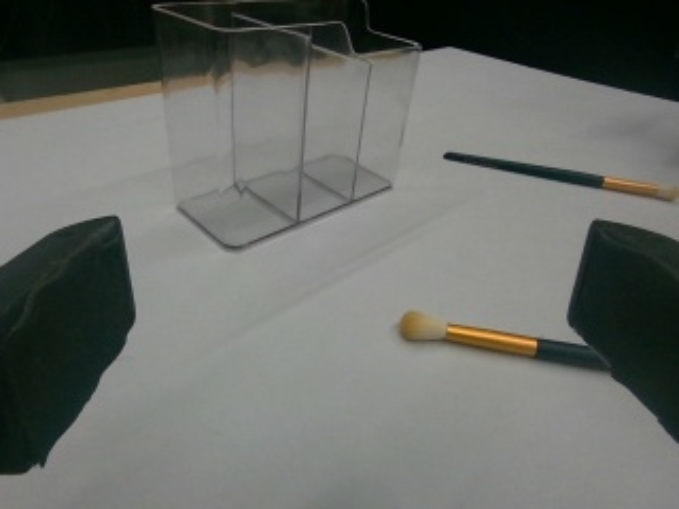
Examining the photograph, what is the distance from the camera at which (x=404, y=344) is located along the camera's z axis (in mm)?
187

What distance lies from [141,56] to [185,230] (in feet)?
5.432

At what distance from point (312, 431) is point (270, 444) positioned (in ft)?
0.047

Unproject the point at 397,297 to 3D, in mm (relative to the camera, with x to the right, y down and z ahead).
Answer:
(26, 20, 210)

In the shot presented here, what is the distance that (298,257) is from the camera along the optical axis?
228mm

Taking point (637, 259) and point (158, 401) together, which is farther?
point (158, 401)

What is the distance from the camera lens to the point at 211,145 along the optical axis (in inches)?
7.99

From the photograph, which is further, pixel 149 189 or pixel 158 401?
pixel 149 189

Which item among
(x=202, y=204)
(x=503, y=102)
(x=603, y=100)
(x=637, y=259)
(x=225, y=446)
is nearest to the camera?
(x=637, y=259)

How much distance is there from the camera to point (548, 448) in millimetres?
154

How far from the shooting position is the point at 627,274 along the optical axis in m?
0.077

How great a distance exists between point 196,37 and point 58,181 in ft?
0.482

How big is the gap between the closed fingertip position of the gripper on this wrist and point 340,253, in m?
0.122

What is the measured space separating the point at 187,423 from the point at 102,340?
0.084 metres

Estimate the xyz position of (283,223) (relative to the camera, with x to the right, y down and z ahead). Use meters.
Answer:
(-0.030, -0.016, 0.239)

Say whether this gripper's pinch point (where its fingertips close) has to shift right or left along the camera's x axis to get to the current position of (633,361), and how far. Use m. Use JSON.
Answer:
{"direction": "right", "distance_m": 0.043}

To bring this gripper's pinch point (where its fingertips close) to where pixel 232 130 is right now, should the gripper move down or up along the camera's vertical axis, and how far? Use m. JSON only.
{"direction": "up", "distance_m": 0.054}

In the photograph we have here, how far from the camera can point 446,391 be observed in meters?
0.169

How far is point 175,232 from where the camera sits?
235 mm

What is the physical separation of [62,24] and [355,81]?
1.982m

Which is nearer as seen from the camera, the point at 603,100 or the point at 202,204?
the point at 202,204

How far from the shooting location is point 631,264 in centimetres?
7.6

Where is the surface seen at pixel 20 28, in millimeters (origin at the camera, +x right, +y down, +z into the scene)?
(-989, -701, 1369)

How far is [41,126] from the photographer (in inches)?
12.95

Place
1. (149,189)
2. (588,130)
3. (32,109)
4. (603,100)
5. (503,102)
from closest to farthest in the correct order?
1. (149,189)
2. (32,109)
3. (588,130)
4. (503,102)
5. (603,100)

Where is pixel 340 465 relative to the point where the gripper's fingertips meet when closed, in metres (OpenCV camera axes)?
(-0.004, 0.062, 0.028)

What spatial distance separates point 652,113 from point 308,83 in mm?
454
